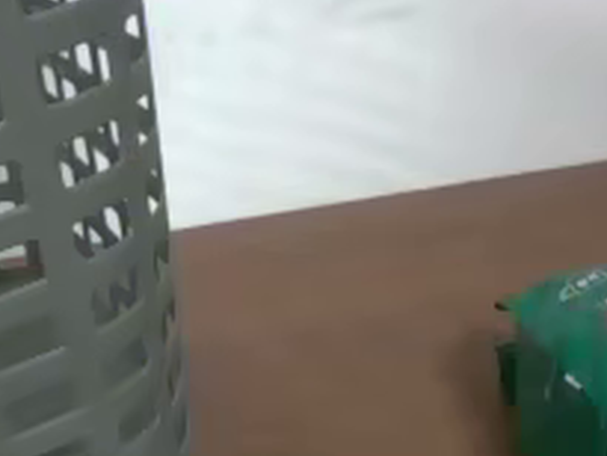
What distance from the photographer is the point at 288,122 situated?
611mm

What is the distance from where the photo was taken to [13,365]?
0.278m

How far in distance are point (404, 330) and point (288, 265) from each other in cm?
10.7

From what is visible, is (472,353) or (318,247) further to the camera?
(318,247)

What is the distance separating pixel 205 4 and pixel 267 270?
16.2cm

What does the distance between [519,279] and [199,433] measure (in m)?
0.190

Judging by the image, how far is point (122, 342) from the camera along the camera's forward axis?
28.9 centimetres

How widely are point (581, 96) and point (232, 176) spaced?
22.2cm

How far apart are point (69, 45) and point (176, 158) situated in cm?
37.3

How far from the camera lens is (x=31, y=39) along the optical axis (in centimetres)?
23.6

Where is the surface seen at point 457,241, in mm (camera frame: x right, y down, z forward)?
(86, 9, 555)

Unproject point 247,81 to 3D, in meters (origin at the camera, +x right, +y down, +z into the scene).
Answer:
(-0.036, -0.088, 0.599)

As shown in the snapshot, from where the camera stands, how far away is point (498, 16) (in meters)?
0.594

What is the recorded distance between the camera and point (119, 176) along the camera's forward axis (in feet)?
0.878

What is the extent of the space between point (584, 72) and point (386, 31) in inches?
4.93

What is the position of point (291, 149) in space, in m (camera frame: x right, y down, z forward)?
(-0.009, -0.049, 0.618)

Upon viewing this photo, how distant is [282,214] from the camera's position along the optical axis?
0.628 metres

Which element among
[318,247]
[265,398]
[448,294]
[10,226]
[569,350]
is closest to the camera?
[10,226]

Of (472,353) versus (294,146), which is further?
(294,146)

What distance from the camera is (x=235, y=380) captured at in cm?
45.6

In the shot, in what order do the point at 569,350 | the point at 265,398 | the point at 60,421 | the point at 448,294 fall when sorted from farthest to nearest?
the point at 448,294, the point at 265,398, the point at 569,350, the point at 60,421

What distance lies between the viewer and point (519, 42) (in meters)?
0.602

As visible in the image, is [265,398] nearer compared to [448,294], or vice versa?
[265,398]
